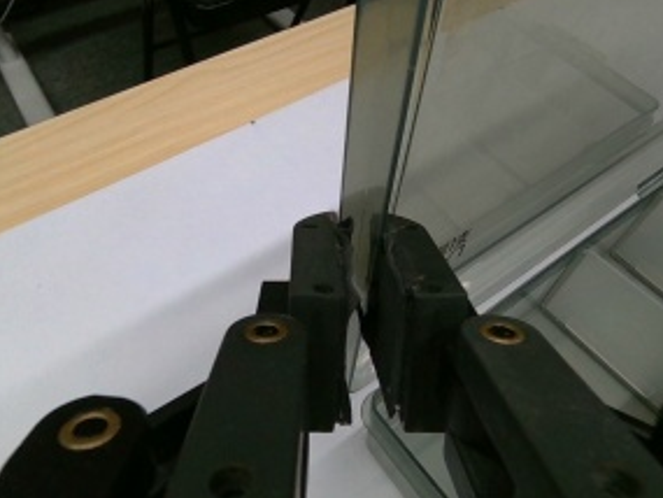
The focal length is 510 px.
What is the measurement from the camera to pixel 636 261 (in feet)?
0.729

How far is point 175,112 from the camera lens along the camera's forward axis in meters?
0.322

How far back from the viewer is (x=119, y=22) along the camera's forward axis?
156.1 centimetres

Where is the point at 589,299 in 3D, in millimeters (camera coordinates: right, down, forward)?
(96, 19, 189)

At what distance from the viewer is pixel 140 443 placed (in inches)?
2.34

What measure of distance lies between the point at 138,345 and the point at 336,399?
14.1 cm

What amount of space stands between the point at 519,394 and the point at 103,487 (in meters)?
0.048

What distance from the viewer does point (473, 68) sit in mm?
98

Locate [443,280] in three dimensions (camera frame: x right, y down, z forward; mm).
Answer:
(19, 5, 85)

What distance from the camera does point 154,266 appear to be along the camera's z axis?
22.5 cm

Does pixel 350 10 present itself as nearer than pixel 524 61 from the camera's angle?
No

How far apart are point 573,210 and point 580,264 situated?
2.3cm

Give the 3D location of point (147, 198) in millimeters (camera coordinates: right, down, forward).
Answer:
(-91, -25, 249)

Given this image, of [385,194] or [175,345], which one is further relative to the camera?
[175,345]

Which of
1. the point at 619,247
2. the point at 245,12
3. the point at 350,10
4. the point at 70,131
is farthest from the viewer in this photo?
the point at 245,12

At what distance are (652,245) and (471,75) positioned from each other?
159 millimetres

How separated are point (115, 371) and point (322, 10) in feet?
5.290

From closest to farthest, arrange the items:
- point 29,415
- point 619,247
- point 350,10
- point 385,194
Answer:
point 385,194 < point 29,415 < point 619,247 < point 350,10

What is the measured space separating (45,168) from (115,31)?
4.815 ft

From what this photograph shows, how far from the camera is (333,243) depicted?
101 mm

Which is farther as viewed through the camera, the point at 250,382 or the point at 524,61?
the point at 524,61

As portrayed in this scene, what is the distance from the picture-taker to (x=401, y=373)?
0.084m

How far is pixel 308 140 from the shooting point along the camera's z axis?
0.905ft
